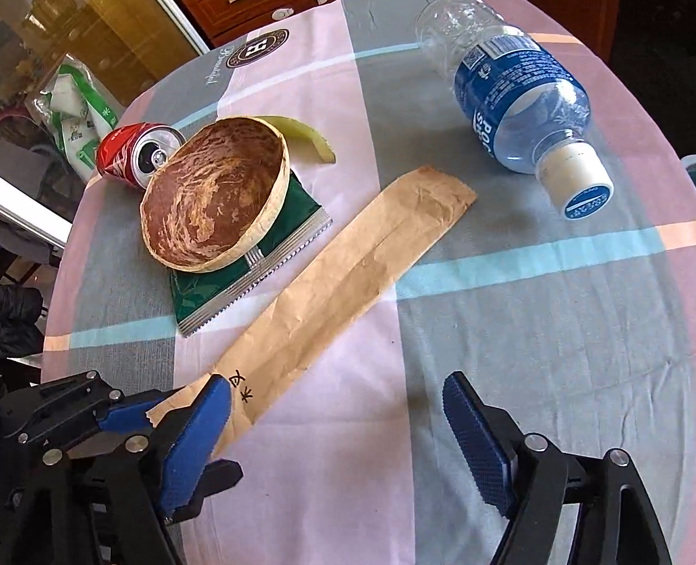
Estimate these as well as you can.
How far off is the point at column 153, row 275 from the desk at column 526, row 355? A rough figure will do. Say it as you would aloud.
Answer:
Twenty-three centimetres.
Camera-to-point at column 153, row 275 range? A rough figure will do. Say it as you would aloud.
Answer:
Twenty centimetres.
Is the desk at column 526, row 355 nearer to the point the photo was taken from than the point at column 577, row 154? Yes or no?
Answer:
No.
Tell me which of the point at column 238, row 232 and the point at column 477, row 174 is more distant from the lens.
Answer:
The point at column 238, row 232.
